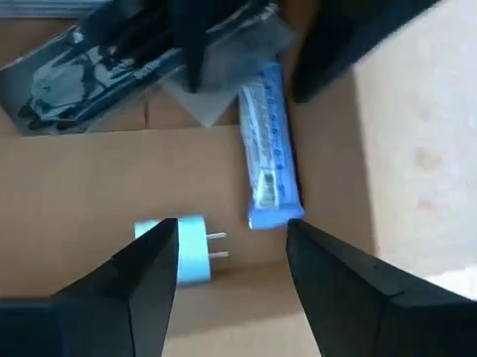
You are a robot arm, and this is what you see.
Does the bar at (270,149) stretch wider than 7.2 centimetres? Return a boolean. False
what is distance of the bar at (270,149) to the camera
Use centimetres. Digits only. 22.5
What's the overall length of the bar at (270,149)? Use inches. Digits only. 4.1
